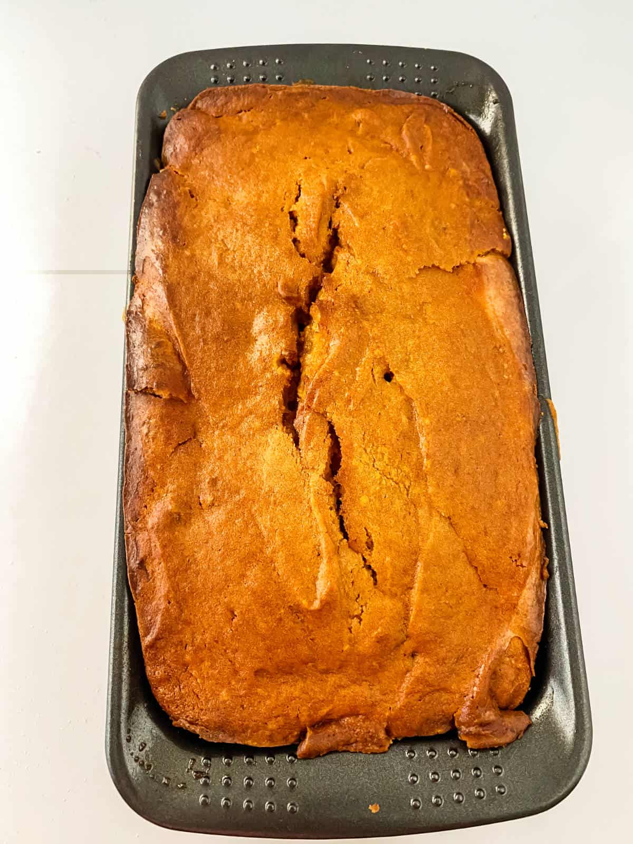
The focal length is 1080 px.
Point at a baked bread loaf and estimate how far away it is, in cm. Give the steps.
Location: (332, 430)
Edges: (306, 85), (352, 749)
Size in pixels = sqrt((352 - 306)**2 + (749 - 85)**2) = 666 px
Actual size ~ 22.3 cm
Distance = focal length * actual size / size in pixels = 1080 * 22.3 / 666 = 36.2 cm
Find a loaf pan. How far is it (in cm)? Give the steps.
Location: (413, 765)
Edges: (354, 835), (360, 50)
Size in pixels = sqrt((360 - 354)**2 + (835 - 50)**2) = 785 px
Actual size ~ 25.1 cm
Distance = focal length * actual size / size in pixels = 1080 * 25.1 / 785 = 34.5 cm
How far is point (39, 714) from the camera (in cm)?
41.3
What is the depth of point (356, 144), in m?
0.40
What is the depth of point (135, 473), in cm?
36.2
